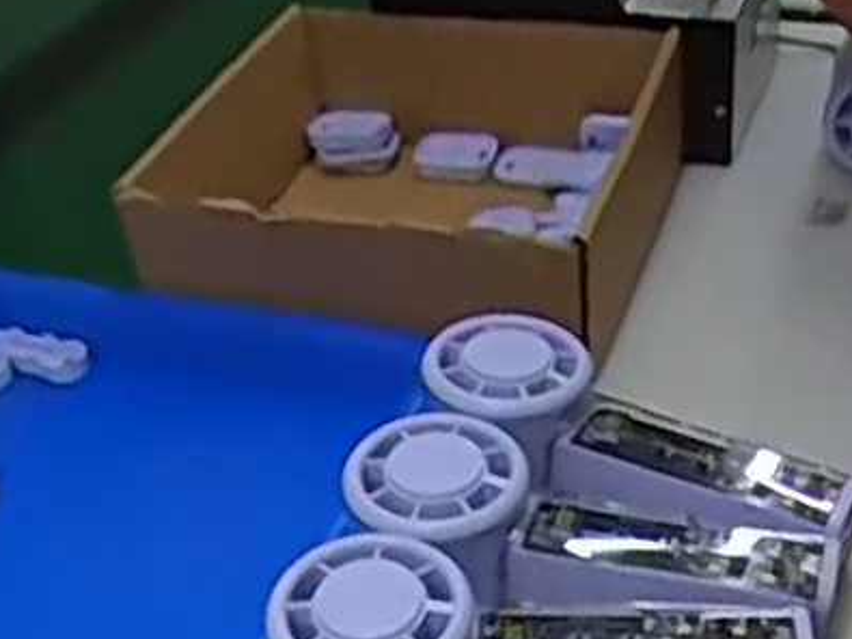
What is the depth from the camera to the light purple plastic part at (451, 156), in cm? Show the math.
Edges: (413, 152), (496, 158)
Actual size across the line of sight ≈ 4.3 cm
Apparent size = √((496 - 413)² + (158 - 152)²) = 83 px
Focal length ≈ 1420 px
Distance from the camera = focal length · actual size / apparent size = 1420 · 4.3 / 83 = 73.6 cm
